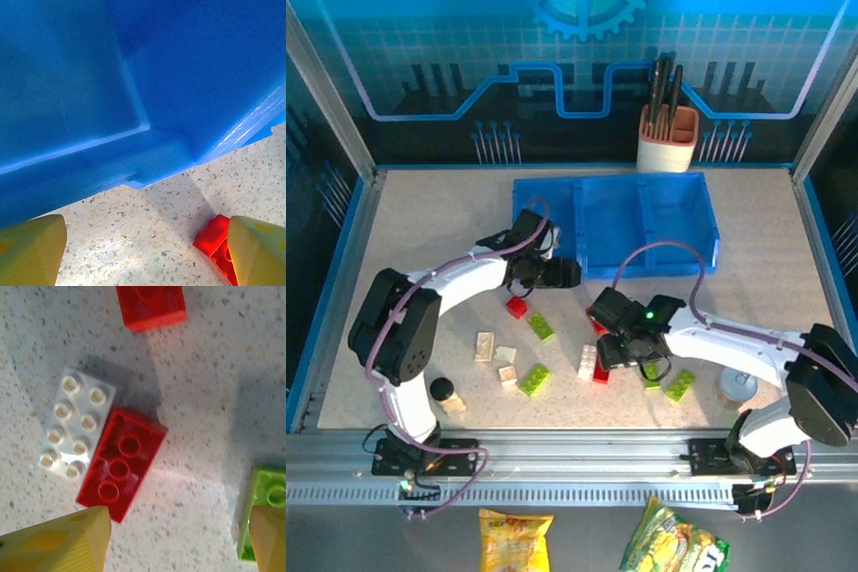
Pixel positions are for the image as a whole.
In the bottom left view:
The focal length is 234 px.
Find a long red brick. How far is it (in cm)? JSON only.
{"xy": [122, 461], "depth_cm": 13.4}
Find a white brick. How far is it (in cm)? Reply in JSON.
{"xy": [74, 426], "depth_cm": 13.4}
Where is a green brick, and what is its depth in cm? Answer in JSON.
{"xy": [276, 491], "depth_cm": 14.4}
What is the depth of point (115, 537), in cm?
17.0
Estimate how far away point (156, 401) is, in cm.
14.6
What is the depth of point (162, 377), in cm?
14.3
